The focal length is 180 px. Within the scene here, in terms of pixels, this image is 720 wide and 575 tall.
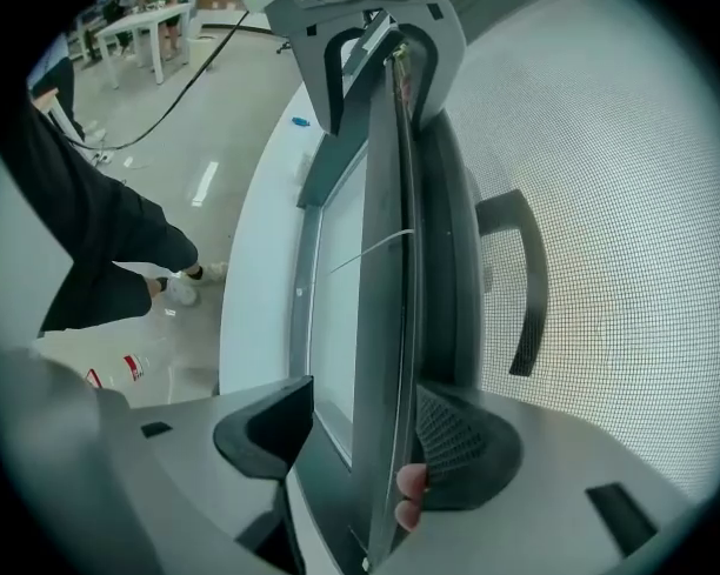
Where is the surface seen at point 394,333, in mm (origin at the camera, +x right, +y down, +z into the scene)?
(22, 30, 112)

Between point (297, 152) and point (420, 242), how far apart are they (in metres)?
1.089

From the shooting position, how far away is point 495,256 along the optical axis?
0.115m

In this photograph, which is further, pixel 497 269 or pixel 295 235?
pixel 295 235

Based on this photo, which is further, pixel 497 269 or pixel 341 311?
pixel 341 311

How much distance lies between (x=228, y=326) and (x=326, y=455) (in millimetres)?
608

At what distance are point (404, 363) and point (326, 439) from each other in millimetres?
489

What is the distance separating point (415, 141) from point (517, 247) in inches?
4.60

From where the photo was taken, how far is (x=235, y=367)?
61.7 centimetres

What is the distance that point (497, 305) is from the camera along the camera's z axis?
0.335ft

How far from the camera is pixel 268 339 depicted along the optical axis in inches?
27.01

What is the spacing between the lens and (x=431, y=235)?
0.355 feet

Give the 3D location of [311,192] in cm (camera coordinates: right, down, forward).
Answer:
(-20.5, -40.0, 68.4)

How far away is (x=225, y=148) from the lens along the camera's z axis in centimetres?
96.2

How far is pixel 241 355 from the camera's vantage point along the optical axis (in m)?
0.635

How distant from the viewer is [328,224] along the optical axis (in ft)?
2.324

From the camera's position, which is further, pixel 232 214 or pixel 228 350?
pixel 232 214

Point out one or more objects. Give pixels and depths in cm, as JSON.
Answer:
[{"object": "bar", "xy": [399, 285], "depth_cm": 11.2}]
